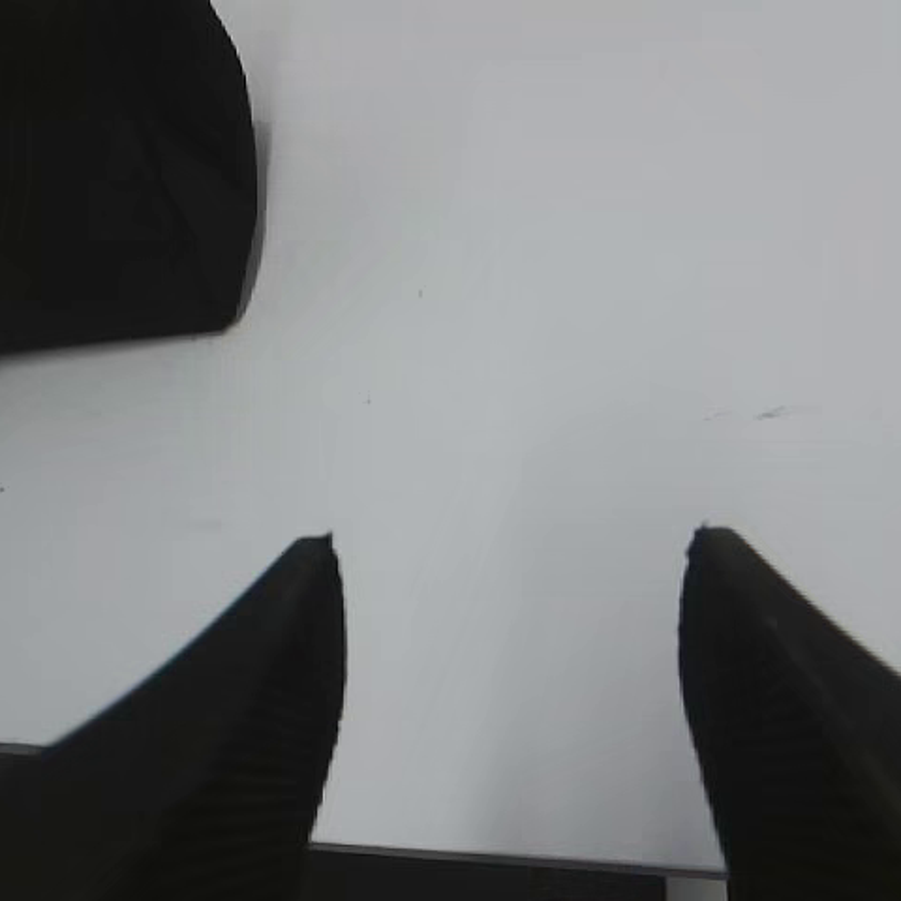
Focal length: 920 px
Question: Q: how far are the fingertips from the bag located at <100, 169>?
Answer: Approx. 31.6 cm.

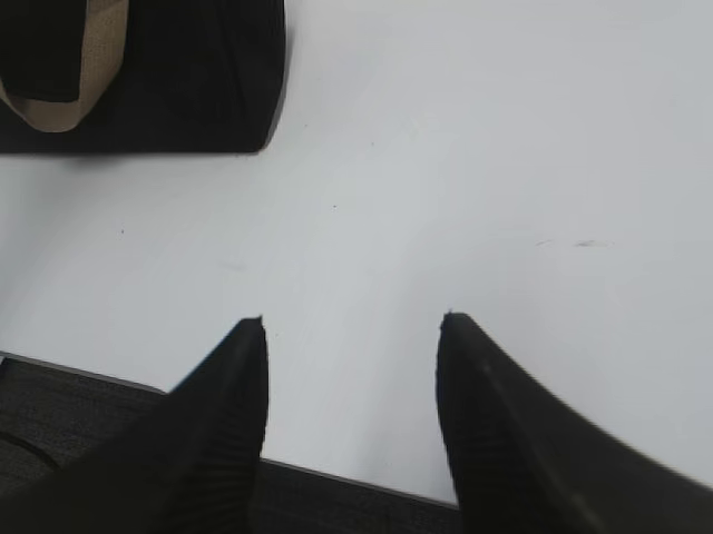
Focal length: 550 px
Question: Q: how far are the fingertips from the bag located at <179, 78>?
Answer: Approx. 31.2 cm.

